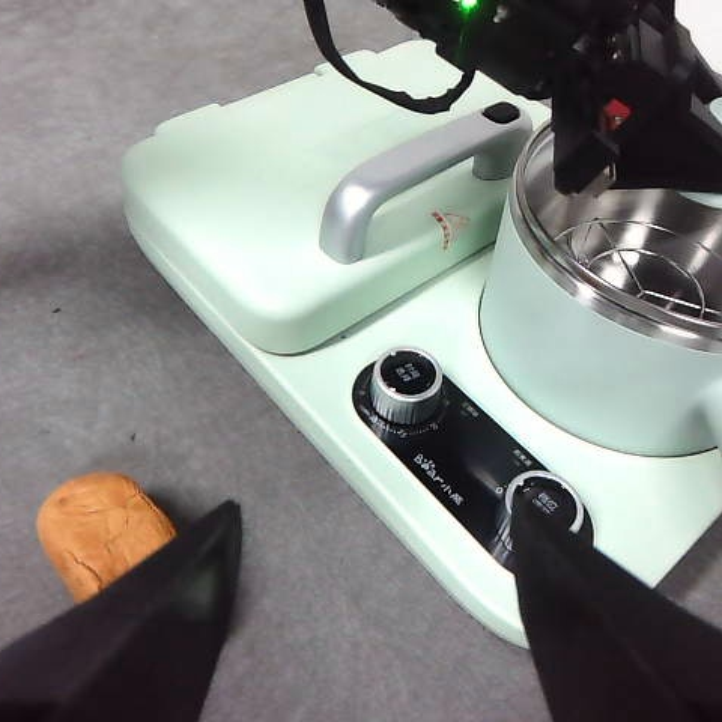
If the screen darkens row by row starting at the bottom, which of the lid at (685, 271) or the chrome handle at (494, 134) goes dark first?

the lid

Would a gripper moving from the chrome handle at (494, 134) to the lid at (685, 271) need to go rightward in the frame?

yes

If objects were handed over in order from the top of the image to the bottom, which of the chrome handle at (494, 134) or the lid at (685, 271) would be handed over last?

the lid

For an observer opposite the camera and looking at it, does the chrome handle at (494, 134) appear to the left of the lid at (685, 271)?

no

